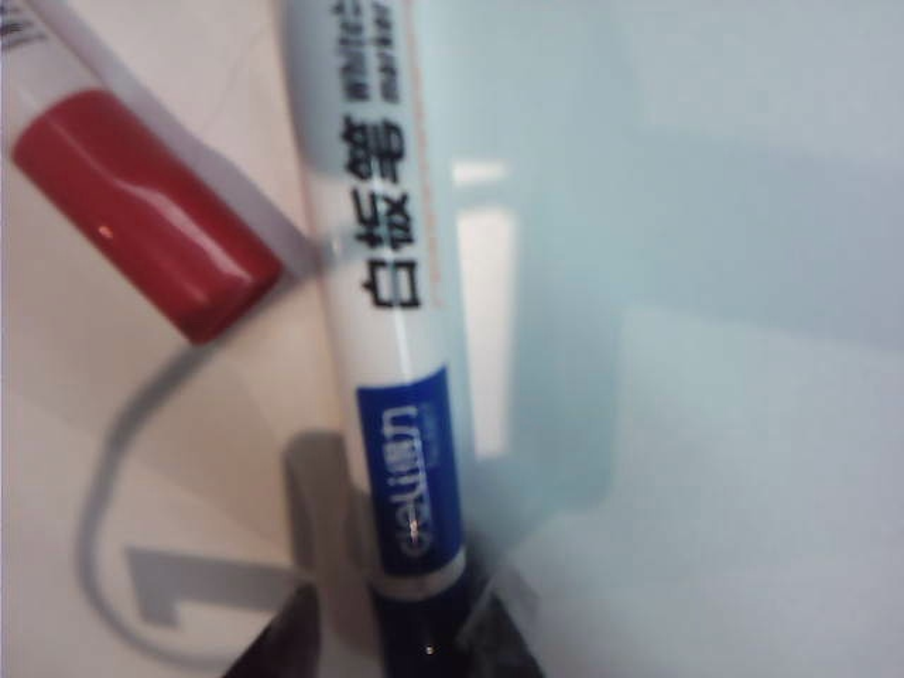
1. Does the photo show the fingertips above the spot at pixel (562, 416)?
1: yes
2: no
2: no
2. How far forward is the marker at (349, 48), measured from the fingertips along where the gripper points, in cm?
1.5 cm
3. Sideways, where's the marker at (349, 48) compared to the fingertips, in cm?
0.4 cm left
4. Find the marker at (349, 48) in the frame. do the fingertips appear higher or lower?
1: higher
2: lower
2: lower
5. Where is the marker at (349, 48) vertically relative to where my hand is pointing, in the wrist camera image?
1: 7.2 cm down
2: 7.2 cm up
2: 7.2 cm up
